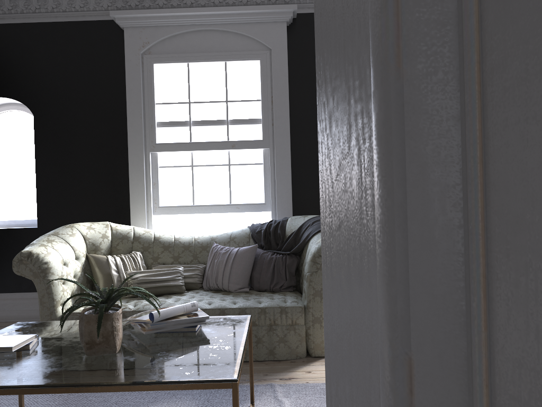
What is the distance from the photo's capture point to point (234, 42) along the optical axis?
5.35 m

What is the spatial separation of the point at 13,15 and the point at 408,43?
644 centimetres

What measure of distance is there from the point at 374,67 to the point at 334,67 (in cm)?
6

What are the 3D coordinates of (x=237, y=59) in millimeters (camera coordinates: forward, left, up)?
(5334, 382, 1746)

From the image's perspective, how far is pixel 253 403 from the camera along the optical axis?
286 centimetres

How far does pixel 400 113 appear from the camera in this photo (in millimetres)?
193

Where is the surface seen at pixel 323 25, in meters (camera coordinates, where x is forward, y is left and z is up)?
(0.27, -0.03, 0.11)

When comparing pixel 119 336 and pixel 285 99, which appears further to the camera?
pixel 285 99

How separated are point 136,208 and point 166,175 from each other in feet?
1.69

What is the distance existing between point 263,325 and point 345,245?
3.68 metres

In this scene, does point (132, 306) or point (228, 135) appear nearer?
point (132, 306)

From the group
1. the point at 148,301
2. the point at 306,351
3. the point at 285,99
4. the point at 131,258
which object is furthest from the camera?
the point at 285,99

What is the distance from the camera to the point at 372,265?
0.72 feet

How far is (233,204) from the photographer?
5.40 meters

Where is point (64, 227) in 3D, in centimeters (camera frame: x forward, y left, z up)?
(444, 196, -14)

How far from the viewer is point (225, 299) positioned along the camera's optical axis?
13.4ft

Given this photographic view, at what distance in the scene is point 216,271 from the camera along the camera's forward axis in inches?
174

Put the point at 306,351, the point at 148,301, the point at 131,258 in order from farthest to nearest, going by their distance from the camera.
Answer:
the point at 131,258 > the point at 306,351 > the point at 148,301

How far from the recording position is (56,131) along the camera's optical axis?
5.46m

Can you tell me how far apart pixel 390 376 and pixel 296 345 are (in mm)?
3728

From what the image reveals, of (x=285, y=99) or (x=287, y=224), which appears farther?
(x=285, y=99)

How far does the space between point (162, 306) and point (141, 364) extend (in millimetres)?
1910

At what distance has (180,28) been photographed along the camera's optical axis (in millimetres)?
5303
